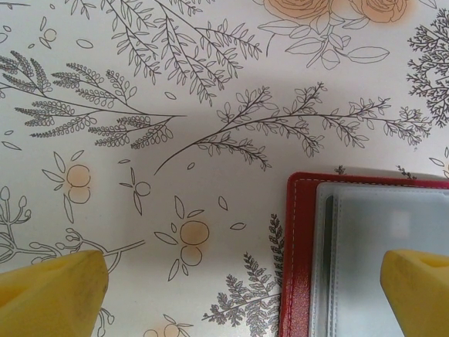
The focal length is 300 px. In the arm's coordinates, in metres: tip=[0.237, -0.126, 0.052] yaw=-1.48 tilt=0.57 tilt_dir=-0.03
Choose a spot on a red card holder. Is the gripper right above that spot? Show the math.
Red card holder: pixel (302, 184)
Spot straight below the gripper: (247, 239)
Error right in the image ≈ 0.025 m
Error up in the image ≈ 0.025 m
Image right, in the arm's axes = (cos(yaw), sin(yaw)) = (cos(-1.48), sin(-1.48)) = (0.091, -0.996)
Image up, in the arm's axes = (-sin(yaw), cos(yaw)) = (0.996, 0.091)
Move = error right × image right + error up × image up = 0.025 × (0.091, -0.996) + 0.025 × (0.996, 0.091) = (0.027, -0.023) m
New position = tip + move = (0.237, -0.126) + (0.027, -0.023) = (0.264, -0.149) m
Length of the move = √(0.027² + (-0.023)²) = 0.035 m
Lined up (within 0.02 m)? 0.035 ≥ 0.02, so no
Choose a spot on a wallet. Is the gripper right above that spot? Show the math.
Wallet: pixel (345, 220)
Spot straight below the gripper: (247, 239)
Error right in the image ≈ 0.044 m
Error up in the image ≈ 0.008 m
Image right, in the arm's axes = (cos(yaw), sin(yaw)) = (cos(-1.48), sin(-1.48)) = (0.091, -0.996)
Image up, in the arm's axes = (-sin(yaw), cos(yaw)) = (0.996, 0.091)
Move = error right × image right + error up × image up = 0.044 × (0.091, -0.996) + 0.008 × (0.996, 0.091) = (0.012, -0.043) m
New position = tip + move = (0.237, -0.126) + (0.012, -0.043) = (0.249, -0.169) m
Length of the move = √(0.012² + (-0.043)²) = 0.045 m
Lined up (within 0.02 m)? 0.045 ≥ 0.02, so no
